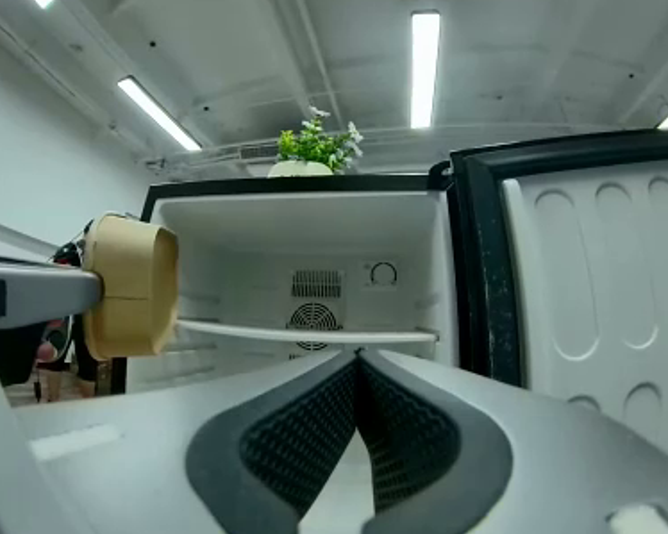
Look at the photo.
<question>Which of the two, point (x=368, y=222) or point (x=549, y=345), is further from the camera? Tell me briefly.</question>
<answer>My answer is point (x=368, y=222).</answer>
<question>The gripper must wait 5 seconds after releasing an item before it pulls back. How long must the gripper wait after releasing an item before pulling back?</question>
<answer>5 seconds</answer>
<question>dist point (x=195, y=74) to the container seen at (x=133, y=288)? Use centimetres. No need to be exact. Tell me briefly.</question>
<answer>Straight line: 346 cm.</answer>
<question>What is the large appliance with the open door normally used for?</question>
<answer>It is normally used for keeping food and drinks cold.</answer>
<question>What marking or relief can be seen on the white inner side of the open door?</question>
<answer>It has raised or recessed outlines shaped like elongated ovals.</answer>
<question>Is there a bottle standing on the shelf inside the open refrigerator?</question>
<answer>No, there isn't.</answer>
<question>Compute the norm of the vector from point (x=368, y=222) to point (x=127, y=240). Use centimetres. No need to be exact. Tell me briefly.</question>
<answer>Around 27 cm, point to point.</answer>
